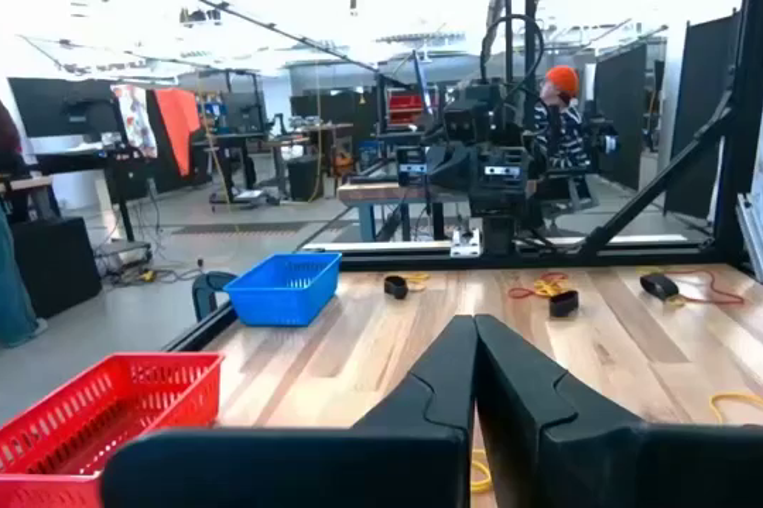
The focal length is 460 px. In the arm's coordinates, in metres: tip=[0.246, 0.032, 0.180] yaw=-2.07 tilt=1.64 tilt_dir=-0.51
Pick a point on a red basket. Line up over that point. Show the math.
Red basket: pixel (139, 394)
Going straight down, the gripper lands: below the picture
Offset right in the picture: about -0.295 m
Offset up in the picture: about 0.267 m
Picture right, in the arm's axes = (cos(yaw), sin(yaw)) = (cos(-2.07), sin(-2.07)) = (-0.479, -0.878)
Picture up, in the arm's axes = (-sin(yaw), cos(yaw)) = (0.878, -0.479)
Move = offset right * picture right + offset up * picture up = -0.295 * (-0.479, -0.878) + 0.267 * (0.878, -0.479) = (0.376, 0.131) m
Goal = tip + move = (0.246, 0.032) + (0.376, 0.131) = (0.622, 0.163) m
Length of the move = sqrt(0.376^2 + 0.131^2) = 0.398 m
Lined up to begin with (within 0.02 m)? 0.398 >= 0.02, so no
